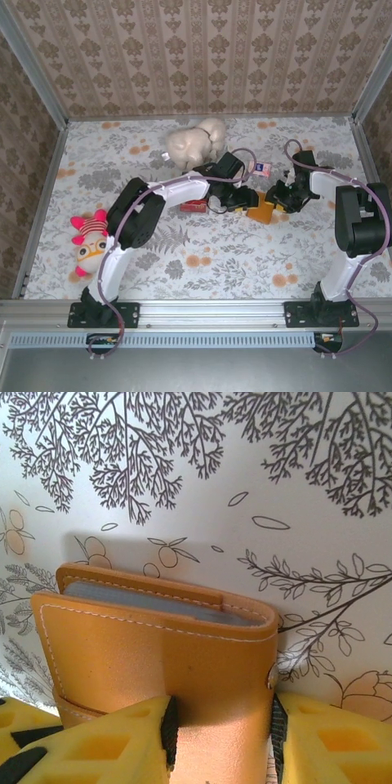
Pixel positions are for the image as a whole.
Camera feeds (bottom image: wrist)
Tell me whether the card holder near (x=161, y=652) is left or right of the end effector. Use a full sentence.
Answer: Measured against the claw, the card holder near (x=161, y=652) lies left.
